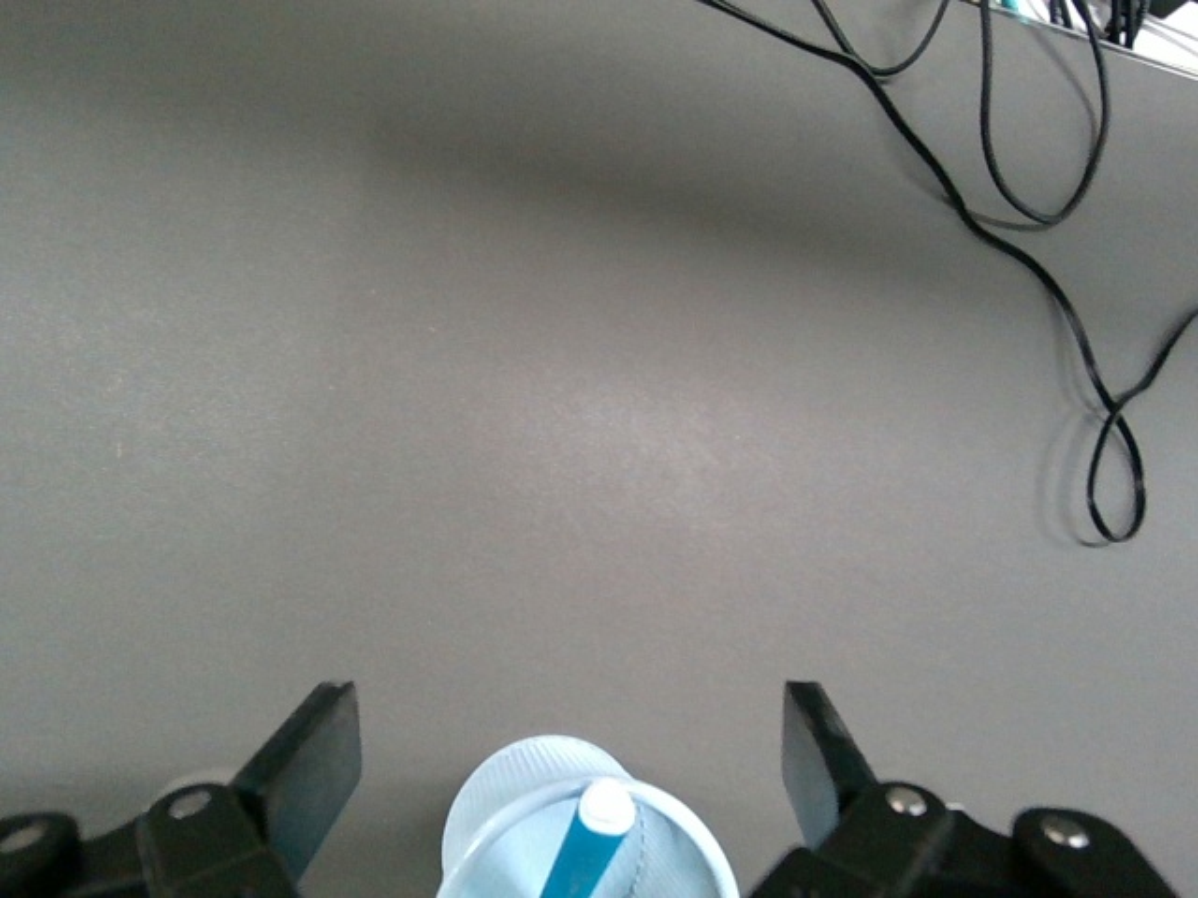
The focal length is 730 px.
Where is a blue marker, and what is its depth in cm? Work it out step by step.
Location: (584, 842)
Edges: (566, 835), (615, 855)
Size in the image = sqrt((615 - 566)^2 + (855 - 835)^2) = 53 px
Physical size ≈ 1.5 cm
Distance = focal length * physical size / size in the image = 730 * 1.5 / 53 = 20.7 cm
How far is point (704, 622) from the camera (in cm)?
32.2
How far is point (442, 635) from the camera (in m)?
0.297
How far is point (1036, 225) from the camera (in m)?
0.408
